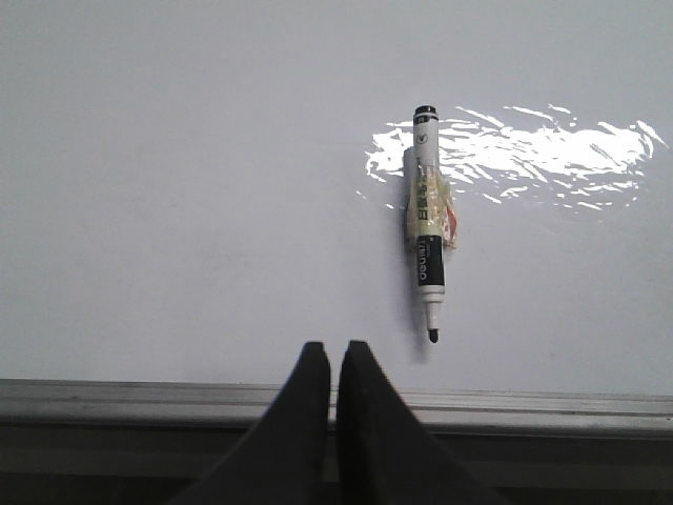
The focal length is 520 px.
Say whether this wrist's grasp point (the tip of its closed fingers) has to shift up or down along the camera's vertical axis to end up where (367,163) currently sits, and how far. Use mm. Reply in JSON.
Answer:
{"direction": "up", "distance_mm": 76}

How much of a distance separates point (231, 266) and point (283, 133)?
9.3 cm

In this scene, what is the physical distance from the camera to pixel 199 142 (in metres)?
0.328

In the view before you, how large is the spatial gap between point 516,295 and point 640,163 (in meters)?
0.122

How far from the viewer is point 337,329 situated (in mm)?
291

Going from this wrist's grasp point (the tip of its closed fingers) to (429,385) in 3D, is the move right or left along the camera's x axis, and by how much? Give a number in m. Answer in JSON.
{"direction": "right", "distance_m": 0.051}

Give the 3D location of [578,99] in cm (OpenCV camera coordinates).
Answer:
(15.9, -8.7, 34.4)

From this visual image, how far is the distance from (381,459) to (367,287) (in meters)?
0.228

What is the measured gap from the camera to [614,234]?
313 millimetres

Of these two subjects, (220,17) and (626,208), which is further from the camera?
(220,17)

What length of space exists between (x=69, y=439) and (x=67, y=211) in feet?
0.417

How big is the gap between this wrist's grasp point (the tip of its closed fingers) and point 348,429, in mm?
25

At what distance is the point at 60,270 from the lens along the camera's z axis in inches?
11.75

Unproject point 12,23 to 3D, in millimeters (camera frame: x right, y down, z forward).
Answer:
(-220, -141, 354)

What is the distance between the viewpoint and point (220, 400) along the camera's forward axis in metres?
0.275

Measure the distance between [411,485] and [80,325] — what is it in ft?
0.886

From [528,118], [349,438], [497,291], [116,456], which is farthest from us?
[528,118]

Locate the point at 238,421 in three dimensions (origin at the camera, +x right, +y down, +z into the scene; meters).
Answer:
(-0.051, 0.098, 0.270)

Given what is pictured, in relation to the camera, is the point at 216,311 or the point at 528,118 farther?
the point at 528,118

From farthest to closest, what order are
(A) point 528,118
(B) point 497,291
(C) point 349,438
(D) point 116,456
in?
(A) point 528,118 > (B) point 497,291 > (D) point 116,456 > (C) point 349,438

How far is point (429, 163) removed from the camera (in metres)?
0.296

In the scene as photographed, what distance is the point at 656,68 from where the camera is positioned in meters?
0.353

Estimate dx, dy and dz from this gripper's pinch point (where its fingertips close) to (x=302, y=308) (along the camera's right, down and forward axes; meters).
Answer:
(-0.019, 0.011, 0.178)

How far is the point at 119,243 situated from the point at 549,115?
0.919 ft

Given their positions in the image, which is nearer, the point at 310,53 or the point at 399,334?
the point at 399,334

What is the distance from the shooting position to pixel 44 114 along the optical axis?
0.332 metres

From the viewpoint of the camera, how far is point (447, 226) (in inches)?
11.63
